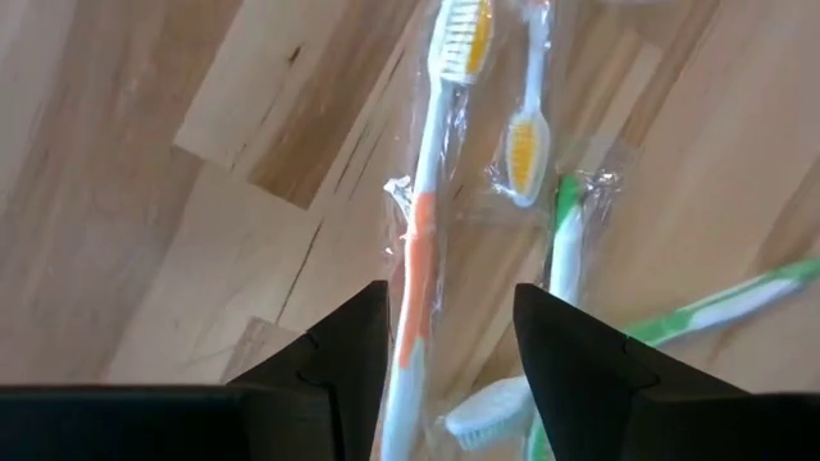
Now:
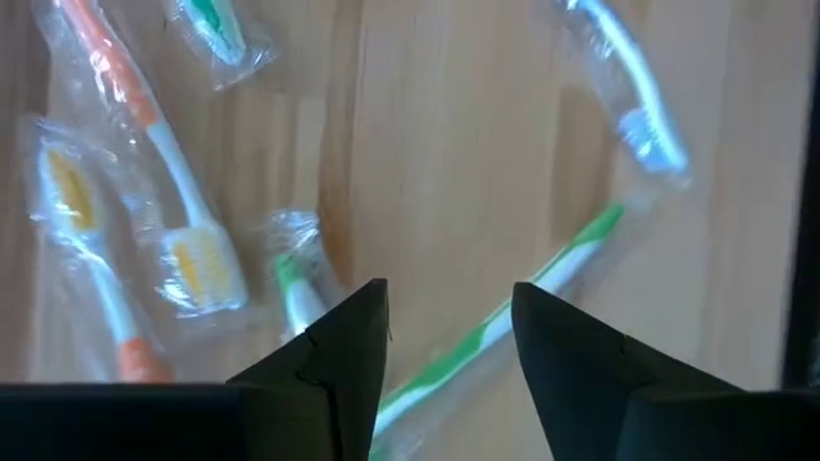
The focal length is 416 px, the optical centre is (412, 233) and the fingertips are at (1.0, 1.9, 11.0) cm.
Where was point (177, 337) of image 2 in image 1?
[470, 208]
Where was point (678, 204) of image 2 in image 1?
out of view
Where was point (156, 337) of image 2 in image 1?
[451, 202]
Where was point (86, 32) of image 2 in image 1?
out of view
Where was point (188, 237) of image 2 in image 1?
[521, 117]
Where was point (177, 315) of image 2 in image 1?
[480, 189]
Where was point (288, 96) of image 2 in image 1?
[638, 36]
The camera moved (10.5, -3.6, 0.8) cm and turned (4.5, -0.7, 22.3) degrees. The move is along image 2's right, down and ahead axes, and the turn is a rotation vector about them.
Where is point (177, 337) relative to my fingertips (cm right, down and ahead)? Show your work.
Same point in image 1: (470, 208)
Lens distortion: small
Without the rotation = (470, 208) rotated by (-4.5, 0.7, -22.3) degrees = (467, 219)
Disparity in x = 467 - 177 = 290 px
Pixels from centre = 467 - 412 = 55 px
Depth = (focal length · move right - pixels from centre · move ahead) / disparity = (416 · 10.5 - 55 · 0.8) / 290 = (4368 - 44) / 290 = 4324 / 290 = 14.9 cm
Right of the camera = (x - centre x) · depth / focal length = (177 - 412) · 14.9 / 416 = -8.4 cm
Down from the camera = (y - centre y) · depth / focal length = (337 - 233) · 14.9 / 416 = 3.7 cm
Offset = (right, down, depth) - fingertips = (-8.4, 3.7, 14.9) - (1.0, 1.9, 11.0) = (-9.4, 1.8, 3.9) cm
If I closed now, would that point be between the fingertips? no
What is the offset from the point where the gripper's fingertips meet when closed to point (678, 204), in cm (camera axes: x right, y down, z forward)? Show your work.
Same point in image 1: out of view, so can't triangulate
Estimated depth ≈ 18.7 cm
Right of the camera = (x - centre x) · depth / focal length = (678 - 412) · 18.7 / 416 = 12.0 cm
Down from the camera = (y - centre y) · depth / focal length = (204 - 233) · 18.7 / 416 = -1.3 cm
Offset = (right, down, depth) - fingertips = (12.0, -1.3, 18.7) - (1.0, 1.9, 11.0) = (11.0, -3.2, 7.7) cm
If I closed now, would that point be between the fingertips? no
